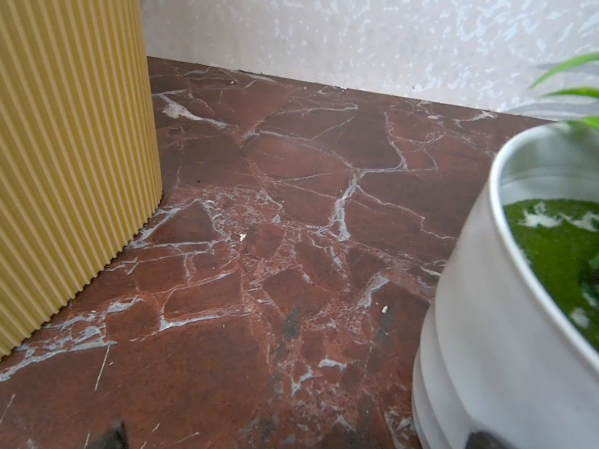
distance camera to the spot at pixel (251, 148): 11.9 in
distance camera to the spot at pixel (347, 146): 12.7 in
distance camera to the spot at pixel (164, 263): 8.2 in
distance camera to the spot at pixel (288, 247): 9.0 in
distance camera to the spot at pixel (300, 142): 12.5 in
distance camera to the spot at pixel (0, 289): 5.8 in
